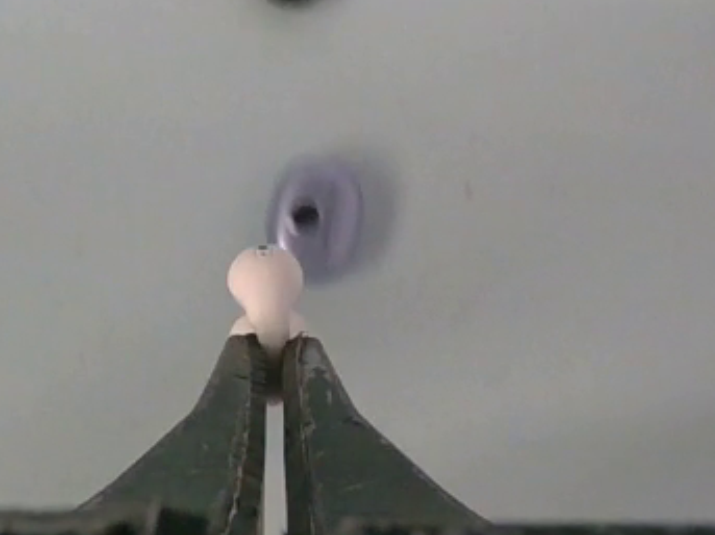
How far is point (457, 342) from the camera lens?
0.502 meters

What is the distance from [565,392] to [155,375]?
0.230 metres

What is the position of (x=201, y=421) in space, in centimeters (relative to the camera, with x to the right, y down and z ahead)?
(-1.8, 1.8, 10.3)

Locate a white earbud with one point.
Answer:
(263, 282)

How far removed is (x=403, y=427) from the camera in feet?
1.610

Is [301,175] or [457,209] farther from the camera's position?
[457,209]

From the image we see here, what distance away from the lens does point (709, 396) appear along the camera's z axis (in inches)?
21.36

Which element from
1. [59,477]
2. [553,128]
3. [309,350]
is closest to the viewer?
[309,350]

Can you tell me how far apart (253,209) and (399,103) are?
0.102 meters

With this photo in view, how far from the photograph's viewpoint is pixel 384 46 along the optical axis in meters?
0.500

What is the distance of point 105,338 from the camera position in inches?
17.74

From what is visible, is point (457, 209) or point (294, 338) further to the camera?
point (457, 209)

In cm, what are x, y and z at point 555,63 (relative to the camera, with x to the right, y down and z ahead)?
(11.3, -11.8, 52.8)

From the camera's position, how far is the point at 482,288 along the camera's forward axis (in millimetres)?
508

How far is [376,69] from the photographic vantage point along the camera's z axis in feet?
1.633

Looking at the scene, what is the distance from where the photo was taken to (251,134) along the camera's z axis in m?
0.477

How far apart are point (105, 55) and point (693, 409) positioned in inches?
15.26

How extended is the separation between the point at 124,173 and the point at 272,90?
0.300 ft
